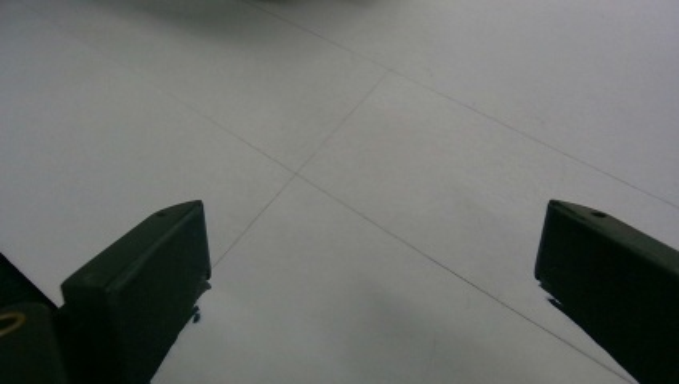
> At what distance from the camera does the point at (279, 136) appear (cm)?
19.2 cm, roughly.
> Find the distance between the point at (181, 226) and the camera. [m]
About 0.078 m from the camera.
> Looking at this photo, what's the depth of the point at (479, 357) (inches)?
Maybe 5.5 in.
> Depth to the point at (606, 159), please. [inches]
7.4 in from the camera.
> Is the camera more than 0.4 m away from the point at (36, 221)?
Nope
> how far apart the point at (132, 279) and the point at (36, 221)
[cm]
It comes to 15.2 cm.
